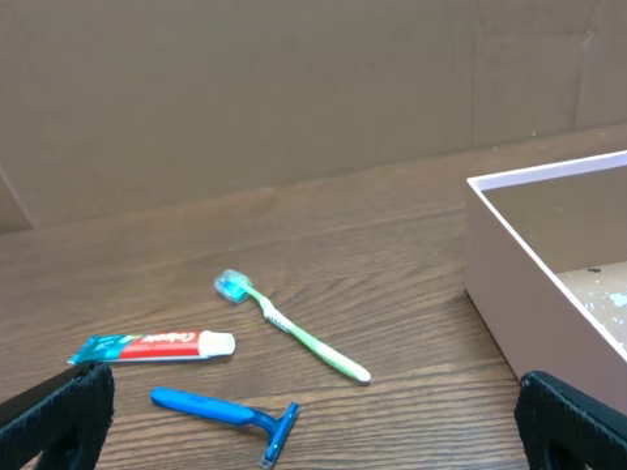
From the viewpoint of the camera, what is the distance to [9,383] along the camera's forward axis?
36.2 cm

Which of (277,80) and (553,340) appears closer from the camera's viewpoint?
(553,340)

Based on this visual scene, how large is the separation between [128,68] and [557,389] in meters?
0.579

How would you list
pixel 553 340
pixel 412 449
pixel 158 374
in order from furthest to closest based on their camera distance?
pixel 158 374 → pixel 412 449 → pixel 553 340

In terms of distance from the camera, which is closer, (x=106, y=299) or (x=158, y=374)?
(x=158, y=374)

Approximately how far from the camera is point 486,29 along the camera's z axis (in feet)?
1.735

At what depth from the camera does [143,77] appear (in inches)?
21.10

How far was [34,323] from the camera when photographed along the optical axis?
0.432 meters

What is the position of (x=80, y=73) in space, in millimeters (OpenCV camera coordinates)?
(-293, -203, 529)

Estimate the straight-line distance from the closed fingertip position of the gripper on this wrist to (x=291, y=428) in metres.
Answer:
0.204

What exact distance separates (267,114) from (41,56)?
0.929 ft

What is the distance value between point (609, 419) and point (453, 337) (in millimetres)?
259

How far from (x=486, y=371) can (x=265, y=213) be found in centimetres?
34.0

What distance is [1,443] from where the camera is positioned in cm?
6.3

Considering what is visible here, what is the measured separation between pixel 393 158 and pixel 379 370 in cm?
37.9

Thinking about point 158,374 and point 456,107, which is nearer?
point 158,374

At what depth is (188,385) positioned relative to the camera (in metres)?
0.323

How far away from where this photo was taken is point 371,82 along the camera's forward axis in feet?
1.824

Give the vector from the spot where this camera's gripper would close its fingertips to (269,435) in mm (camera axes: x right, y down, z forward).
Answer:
(-27, 93, 172)

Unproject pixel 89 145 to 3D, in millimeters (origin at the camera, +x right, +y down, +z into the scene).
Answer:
(-307, -123, 579)

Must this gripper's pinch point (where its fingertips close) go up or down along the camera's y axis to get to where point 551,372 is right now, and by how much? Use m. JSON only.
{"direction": "down", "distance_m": 0.042}

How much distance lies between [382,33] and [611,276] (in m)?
0.373

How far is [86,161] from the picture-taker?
59.1cm

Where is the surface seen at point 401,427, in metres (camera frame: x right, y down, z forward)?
(0.055, 0.120, 0.263)

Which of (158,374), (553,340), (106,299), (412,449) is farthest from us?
(106,299)

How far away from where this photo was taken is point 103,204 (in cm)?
62.7

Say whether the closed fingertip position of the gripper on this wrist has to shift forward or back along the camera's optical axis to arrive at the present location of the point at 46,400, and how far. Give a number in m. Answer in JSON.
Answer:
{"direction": "back", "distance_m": 0.022}
